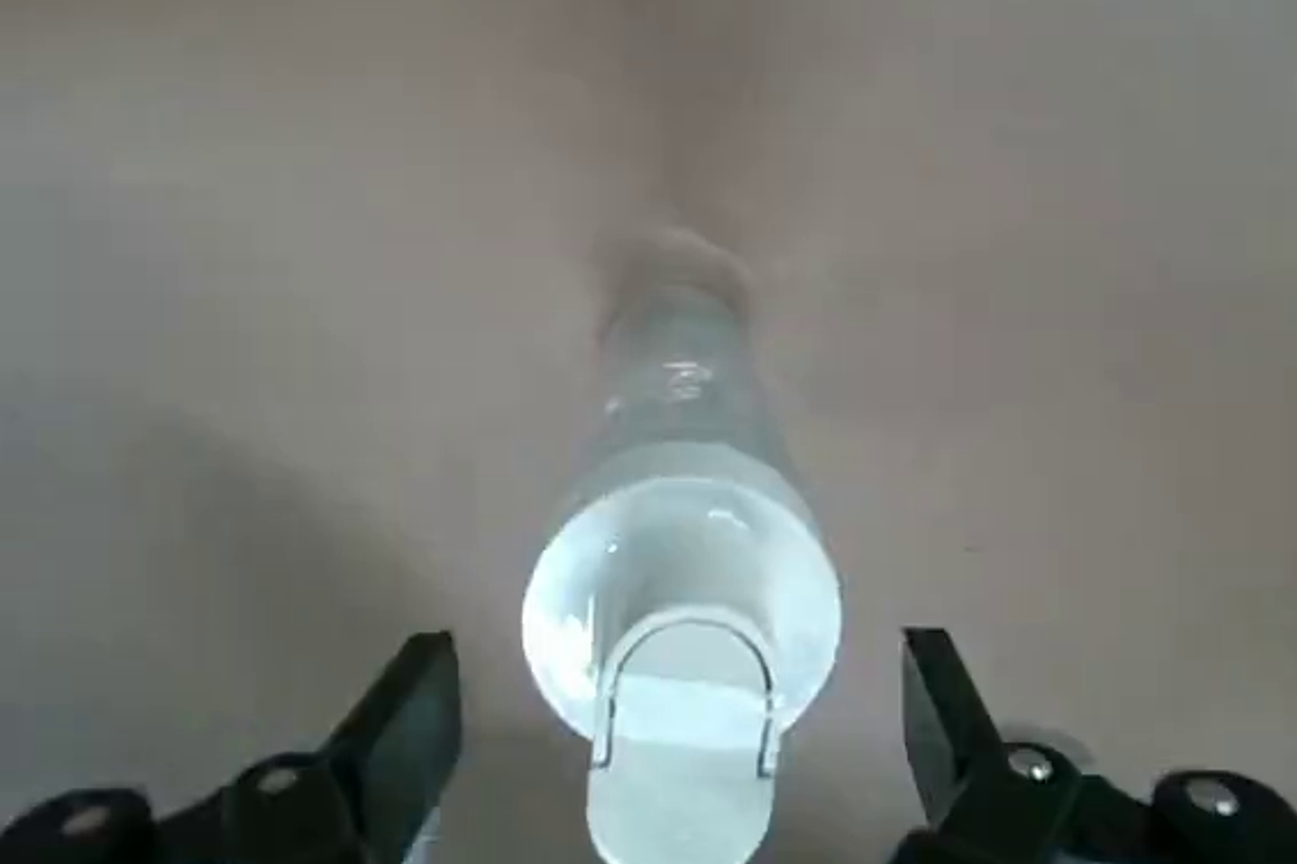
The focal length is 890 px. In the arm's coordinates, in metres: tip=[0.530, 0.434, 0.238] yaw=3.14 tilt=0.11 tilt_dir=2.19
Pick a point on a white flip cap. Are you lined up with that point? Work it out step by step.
White flip cap: at (679, 800)
Going straight down, the gripper lands at: (687, 644)
Gap right in the image ~ -0.002 m
Gap up in the image ~ -0.012 m
Image right, in the arm's axes = (cos(yaw), sin(yaw)) = (cos(3.14), sin(3.14)) = (-1.000, 0.002)
Image up, in the arm's axes = (-sin(yaw), cos(yaw)) = (-0.002, -1.000)
Move = gap right * image right + gap up * image up = -0.002 * (-1.000, 0.002) + (-0.012) * (-0.002, -1.000) = (0.002, 0.012) m
Target = tip + move = (0.530, 0.434) + (0.002, 0.012) = (0.532, 0.446) m
Length of the move = sqrt(0.002**2 + 0.012**2) = 0.012 m
Lined up (within 0.02 m)? 0.012 < 0.02, so yes
